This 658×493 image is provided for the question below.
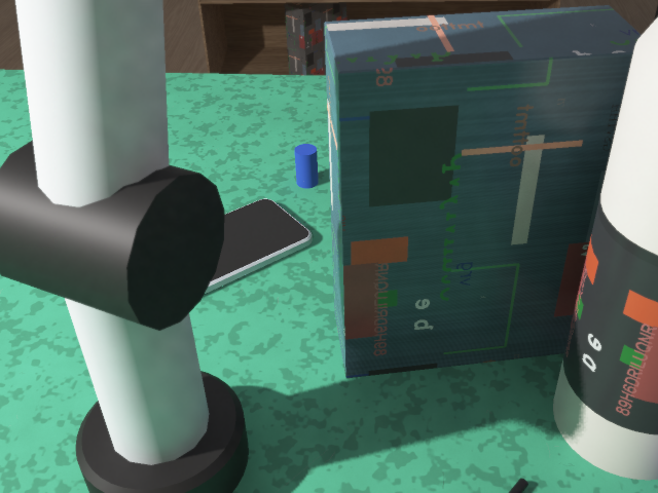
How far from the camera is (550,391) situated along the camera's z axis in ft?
1.555

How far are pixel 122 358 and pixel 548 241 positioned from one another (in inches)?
9.54

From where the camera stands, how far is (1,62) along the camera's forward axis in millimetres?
2692

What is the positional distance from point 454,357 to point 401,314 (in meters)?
0.057

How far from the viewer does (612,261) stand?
359mm

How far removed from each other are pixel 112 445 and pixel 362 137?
21.0cm

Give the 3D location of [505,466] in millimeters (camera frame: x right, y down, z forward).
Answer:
(101, 126, 432)

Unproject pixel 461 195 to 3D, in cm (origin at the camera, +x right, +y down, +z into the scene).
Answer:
(7.1, -2.8, 40.9)

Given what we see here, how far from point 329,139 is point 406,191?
6.5 cm

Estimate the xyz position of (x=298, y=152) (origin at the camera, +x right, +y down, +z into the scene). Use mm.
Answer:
(-25, -79, 645)

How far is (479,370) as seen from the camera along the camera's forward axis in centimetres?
49.0

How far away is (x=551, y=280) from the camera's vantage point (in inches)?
17.94

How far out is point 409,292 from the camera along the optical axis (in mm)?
448

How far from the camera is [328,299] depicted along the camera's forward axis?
549 mm

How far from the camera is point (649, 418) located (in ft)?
1.280

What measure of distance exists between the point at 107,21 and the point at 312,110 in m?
0.505

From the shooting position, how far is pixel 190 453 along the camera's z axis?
40.6 cm

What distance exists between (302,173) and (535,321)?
258 mm
